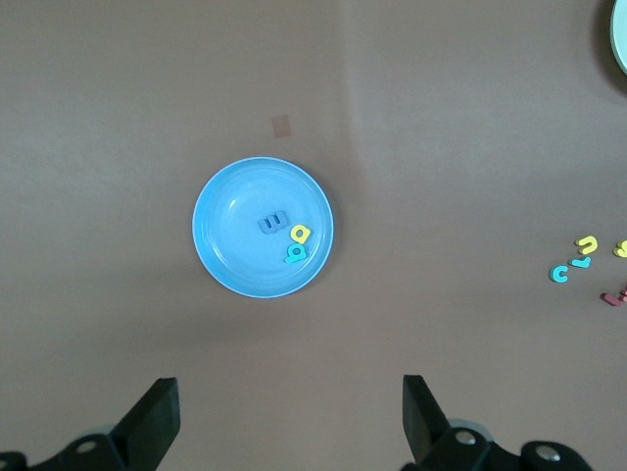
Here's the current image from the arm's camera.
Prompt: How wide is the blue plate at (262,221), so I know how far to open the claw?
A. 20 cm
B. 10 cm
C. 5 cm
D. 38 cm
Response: A

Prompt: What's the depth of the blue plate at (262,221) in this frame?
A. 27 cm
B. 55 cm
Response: B

